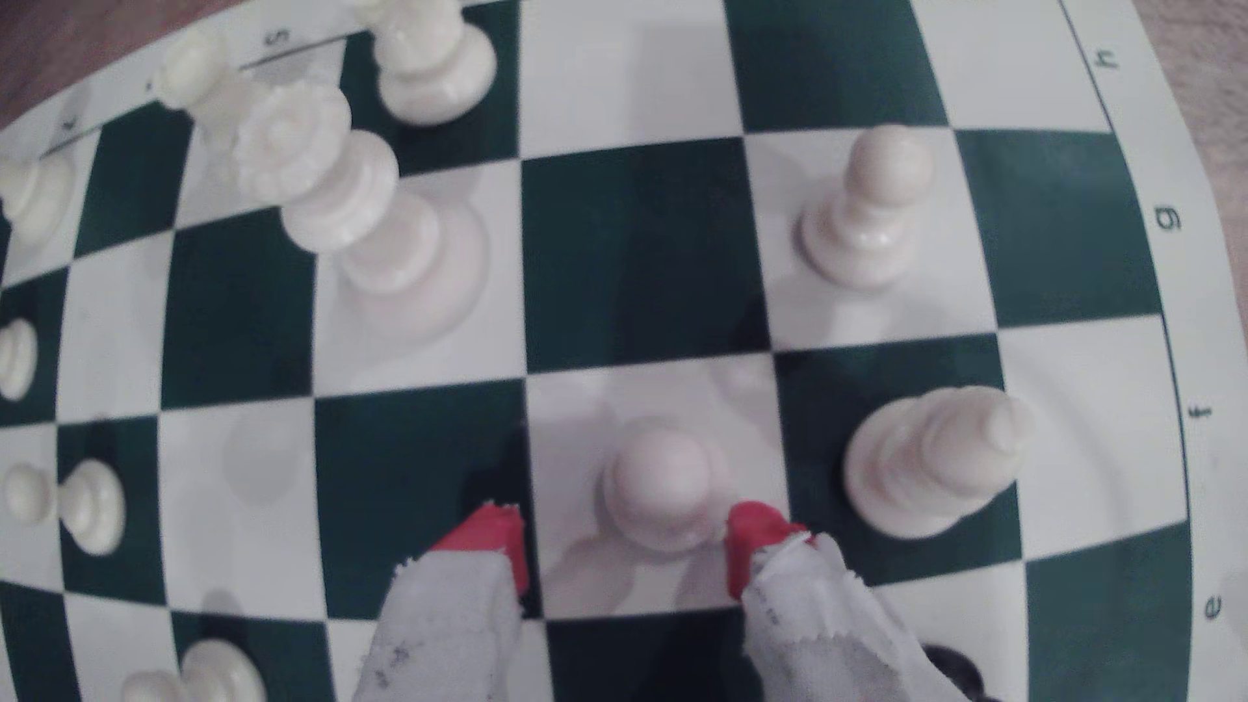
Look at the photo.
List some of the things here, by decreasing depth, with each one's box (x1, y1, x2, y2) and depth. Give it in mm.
- green white chessboard: [0, 0, 1248, 702]; 126 mm
- white chess pawn: [346, 0, 497, 126]; 118 mm
- white chess pawn: [3, 459, 125, 556]; 110 mm
- white chess pawn: [342, 190, 489, 341]; 110 mm
- white chess pawn: [800, 125, 934, 290]; 110 mm
- white chess bishop: [234, 82, 489, 340]; 109 mm
- white chess pawn: [602, 421, 736, 552]; 106 mm
- white chess pawn: [153, 27, 269, 153]; 102 mm
- white chess pawn: [844, 386, 1035, 539]; 91 mm

